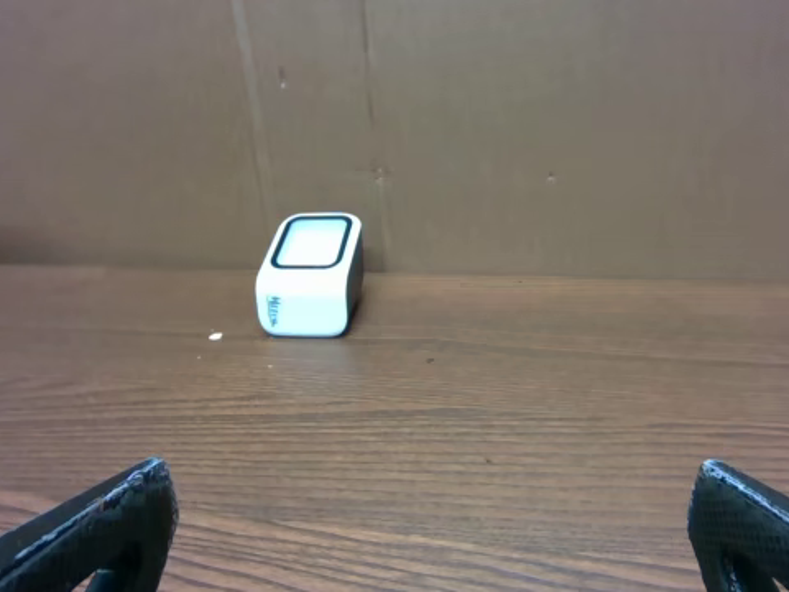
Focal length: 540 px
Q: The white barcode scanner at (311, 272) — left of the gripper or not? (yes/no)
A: Yes.
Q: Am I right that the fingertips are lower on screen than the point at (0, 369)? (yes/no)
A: Yes.
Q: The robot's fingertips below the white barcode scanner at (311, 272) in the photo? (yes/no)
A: Yes.
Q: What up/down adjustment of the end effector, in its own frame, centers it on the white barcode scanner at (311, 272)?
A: Down by 12.3 centimeters.
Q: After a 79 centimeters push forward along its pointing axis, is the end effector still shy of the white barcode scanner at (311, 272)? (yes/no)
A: No.
